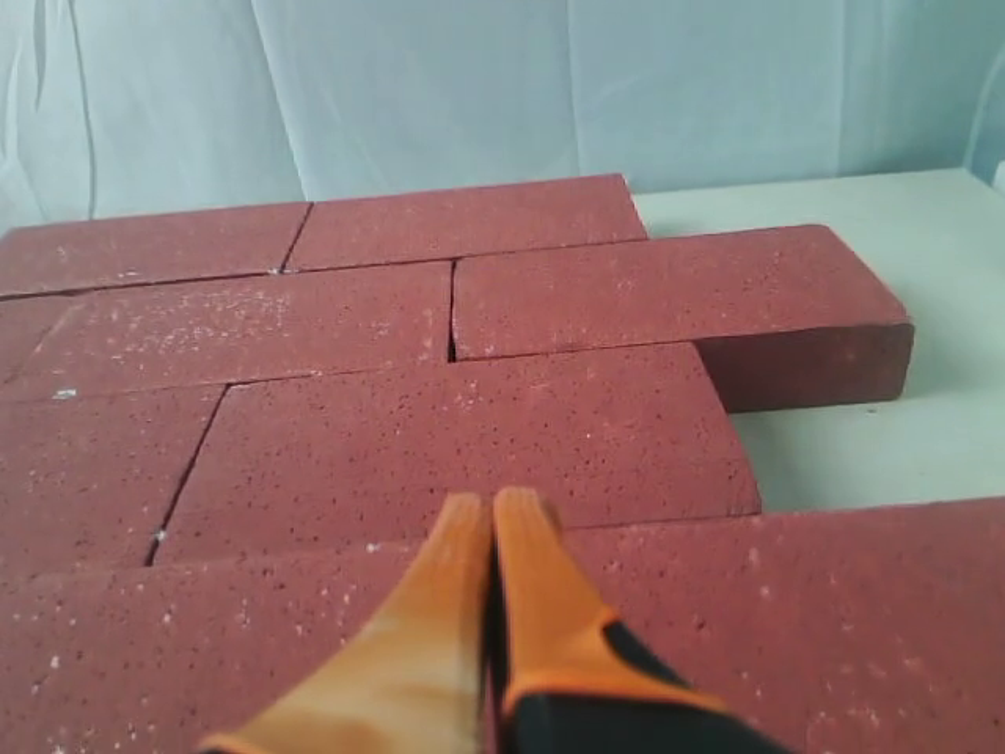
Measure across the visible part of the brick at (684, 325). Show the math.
True span ≈ 22.7 cm
Endpoints: (457, 346), (901, 307)
Span in the image = √((901 - 457)² + (346 - 307)²) = 446 px
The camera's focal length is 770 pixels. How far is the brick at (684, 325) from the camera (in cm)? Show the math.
Depth = focal length · true span / span in the image = 770 · 22.7 / 446 = 39.2 cm
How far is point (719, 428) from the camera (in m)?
0.331
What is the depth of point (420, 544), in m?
0.290
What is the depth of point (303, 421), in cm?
36.1
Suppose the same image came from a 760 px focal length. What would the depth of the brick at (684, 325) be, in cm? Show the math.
Depth = focal length · true span / span in the image = 760 · 22.7 / 446 = 38.7 cm
